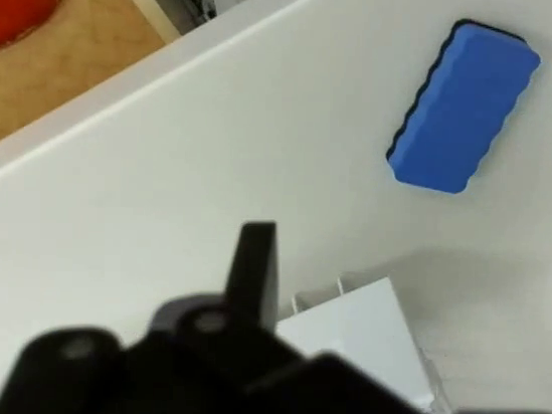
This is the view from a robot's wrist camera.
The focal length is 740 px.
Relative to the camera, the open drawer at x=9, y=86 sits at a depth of 58.2 cm.
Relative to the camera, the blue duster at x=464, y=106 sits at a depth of 42.5 cm.
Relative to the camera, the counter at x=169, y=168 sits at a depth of 45.2 cm.
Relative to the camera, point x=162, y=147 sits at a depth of 44.2 cm.
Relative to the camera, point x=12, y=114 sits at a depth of 59.8 cm.
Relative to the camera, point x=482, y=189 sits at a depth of 49.5 cm.
